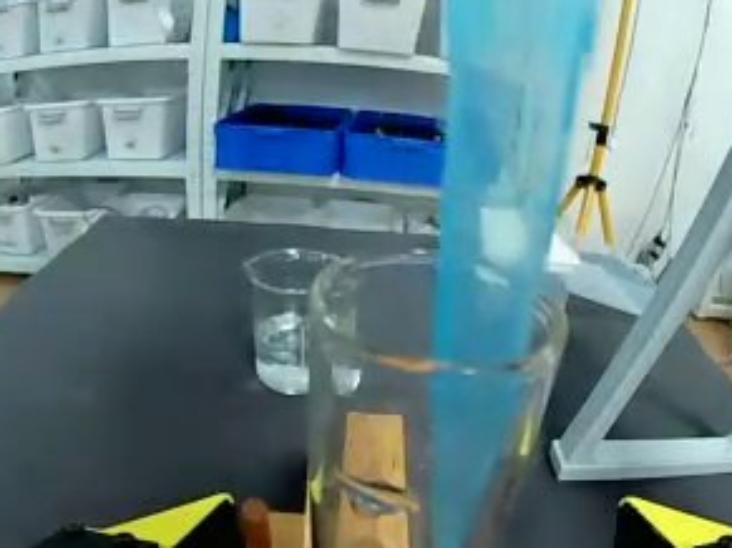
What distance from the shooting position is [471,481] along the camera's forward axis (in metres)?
0.06

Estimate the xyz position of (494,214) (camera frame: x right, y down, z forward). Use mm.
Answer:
(16, -8, 66)

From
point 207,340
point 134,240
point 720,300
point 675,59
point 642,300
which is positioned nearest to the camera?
point 207,340

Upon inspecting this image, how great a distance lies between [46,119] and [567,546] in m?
2.10

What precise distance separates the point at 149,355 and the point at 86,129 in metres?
1.74

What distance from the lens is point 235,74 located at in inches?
77.68

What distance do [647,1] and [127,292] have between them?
2.39m

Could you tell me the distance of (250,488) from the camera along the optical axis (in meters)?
0.28

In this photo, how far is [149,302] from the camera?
454 mm

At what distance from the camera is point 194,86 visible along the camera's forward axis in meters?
1.65

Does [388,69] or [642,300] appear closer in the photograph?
[642,300]

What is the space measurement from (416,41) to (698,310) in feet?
6.22

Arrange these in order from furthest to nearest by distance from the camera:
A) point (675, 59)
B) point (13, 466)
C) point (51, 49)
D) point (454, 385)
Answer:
point (675, 59) → point (51, 49) → point (13, 466) → point (454, 385)

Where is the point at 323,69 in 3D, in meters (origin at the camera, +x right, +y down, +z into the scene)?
(-0.195, -0.861, 2.118)

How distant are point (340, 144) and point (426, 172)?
0.959 ft

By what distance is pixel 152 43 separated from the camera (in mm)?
1629

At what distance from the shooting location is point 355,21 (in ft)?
4.87

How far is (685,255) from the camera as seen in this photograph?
238 mm

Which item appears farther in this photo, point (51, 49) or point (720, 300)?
point (720, 300)

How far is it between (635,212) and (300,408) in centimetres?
238.9

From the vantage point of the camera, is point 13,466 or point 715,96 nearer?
point 13,466

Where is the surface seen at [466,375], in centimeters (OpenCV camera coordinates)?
(1.2, 1.2, 6.1)

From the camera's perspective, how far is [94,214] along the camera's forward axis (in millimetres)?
1805
